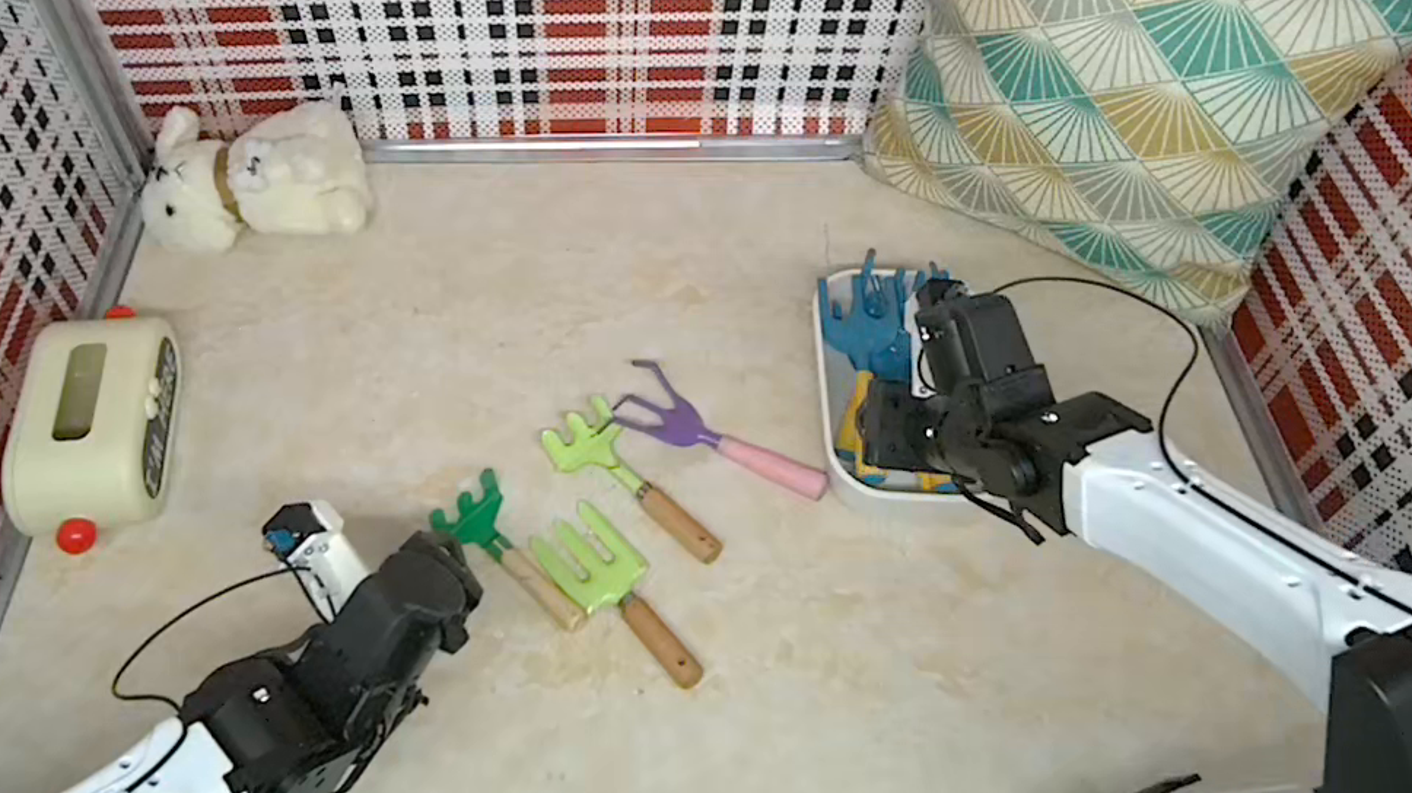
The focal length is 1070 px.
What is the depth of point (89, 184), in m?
1.196
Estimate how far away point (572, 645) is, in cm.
87.8
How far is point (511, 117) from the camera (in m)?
1.273
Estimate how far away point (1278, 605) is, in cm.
48.7
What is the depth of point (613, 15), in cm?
116.3
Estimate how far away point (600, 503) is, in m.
0.956
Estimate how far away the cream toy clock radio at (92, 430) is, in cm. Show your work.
Edge pixels: (92, 315), (92, 545)
True size ≈ 20.7 cm
Size in pixels = 545 − 315 = 230 px
Depth = focal length × true size / size in pixels = 1070 × 20.7 / 230 = 96.3 cm
